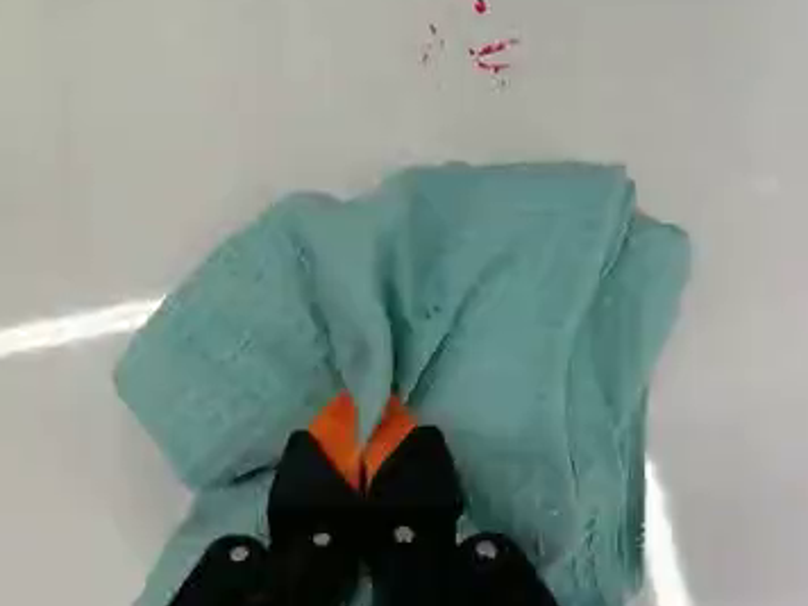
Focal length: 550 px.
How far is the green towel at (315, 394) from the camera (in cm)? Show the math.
True size ≈ 20.5 cm
Edges: (116, 373), (640, 430)
Apparent size = sqrt((640 - 116)^2 + (430 - 373)^2) = 527 px
Depth = focal length * true size / apparent size = 550 * 20.5 / 527 = 21.4 cm
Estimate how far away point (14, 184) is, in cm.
23.2
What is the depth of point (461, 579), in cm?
11.9
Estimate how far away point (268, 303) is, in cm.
21.2
